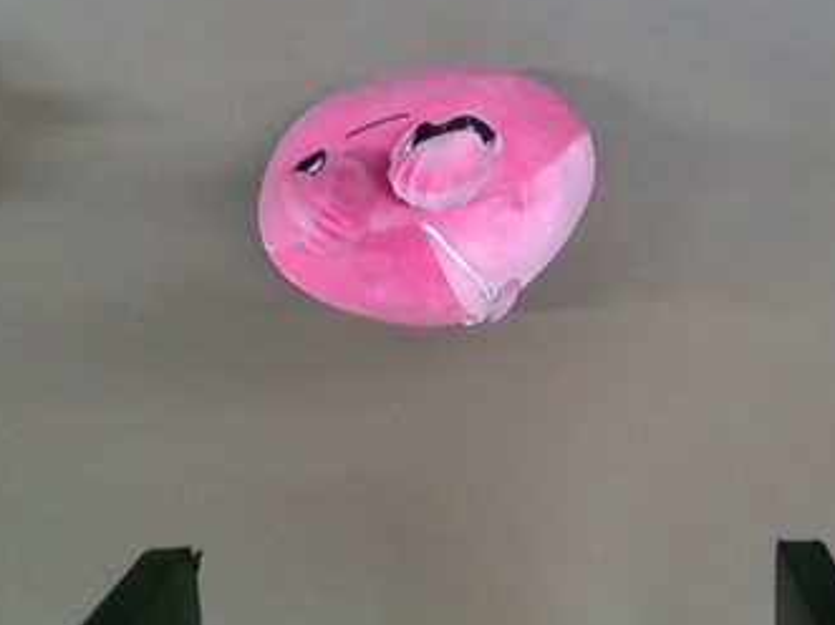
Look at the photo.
lateral and vertical TCP move to the pink toy located at (427, 187) (inches; use signs: + is right and down) ... [-1.7, -1.4]
forward distance from the jaw tips along the approach axis to the pink toy located at (427, 187) (inches) ... 11.2
